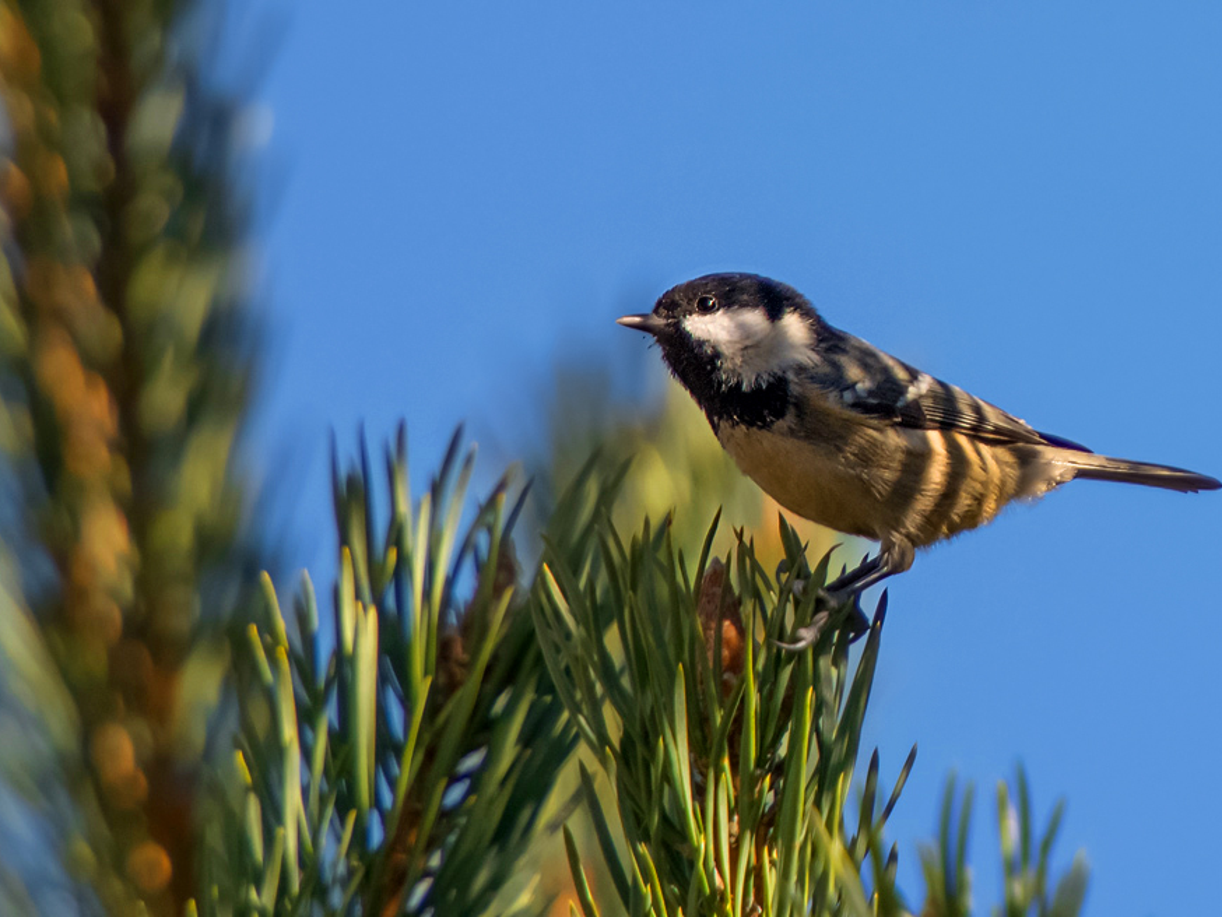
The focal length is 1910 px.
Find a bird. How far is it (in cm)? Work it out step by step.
Pixel: (860, 422)
Opposite edges: (618, 322), (1217, 489)
Apparent size = sqrt((1217 - 618)^2 + (489 - 322)^2) = 622 px
True size: about 10.6 cm
Depth = focal length * true size / apparent size = 1910 * 10.6 / 622 = 32.5 cm
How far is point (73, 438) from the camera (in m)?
0.20
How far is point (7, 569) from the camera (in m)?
0.20
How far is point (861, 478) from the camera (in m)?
0.31
